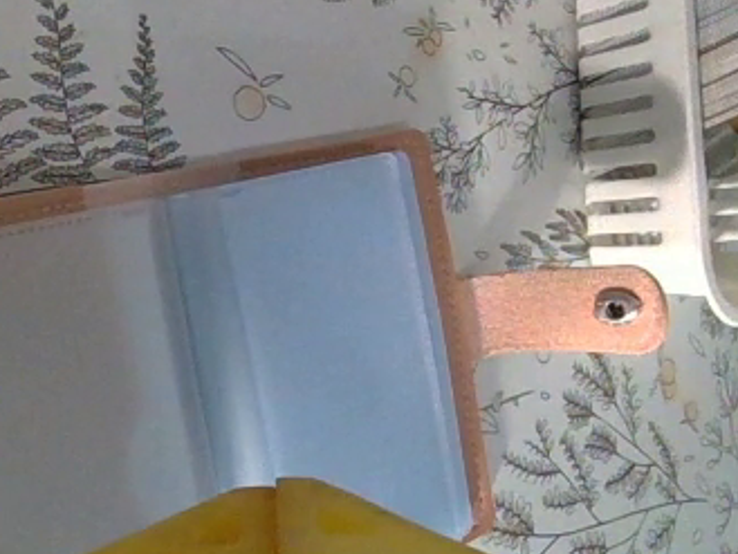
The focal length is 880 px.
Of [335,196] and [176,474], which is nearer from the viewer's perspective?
[176,474]

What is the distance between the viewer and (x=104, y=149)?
0.165 m

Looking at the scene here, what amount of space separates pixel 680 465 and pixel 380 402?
6.05 inches

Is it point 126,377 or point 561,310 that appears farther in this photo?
point 561,310

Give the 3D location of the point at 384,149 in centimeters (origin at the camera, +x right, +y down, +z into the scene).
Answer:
(0.3, -3.1, 21.3)

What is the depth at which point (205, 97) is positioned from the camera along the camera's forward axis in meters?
0.181

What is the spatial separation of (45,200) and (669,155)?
0.172 metres

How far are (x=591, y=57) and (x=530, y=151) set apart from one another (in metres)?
0.038

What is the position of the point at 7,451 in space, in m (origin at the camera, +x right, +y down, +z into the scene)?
(-0.061, 0.030, 0.144)

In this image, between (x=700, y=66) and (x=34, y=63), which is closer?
(x=34, y=63)

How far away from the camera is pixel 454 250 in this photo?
0.769 ft

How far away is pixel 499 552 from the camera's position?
0.799 ft

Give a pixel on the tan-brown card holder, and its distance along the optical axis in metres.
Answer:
[142,389], 0.161 metres

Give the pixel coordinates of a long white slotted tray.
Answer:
(624,5)

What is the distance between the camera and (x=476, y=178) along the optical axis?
0.795 feet

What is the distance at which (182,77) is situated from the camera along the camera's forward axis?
0.581 feet

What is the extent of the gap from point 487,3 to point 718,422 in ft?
0.580

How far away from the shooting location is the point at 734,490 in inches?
13.23

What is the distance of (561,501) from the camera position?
0.263 m
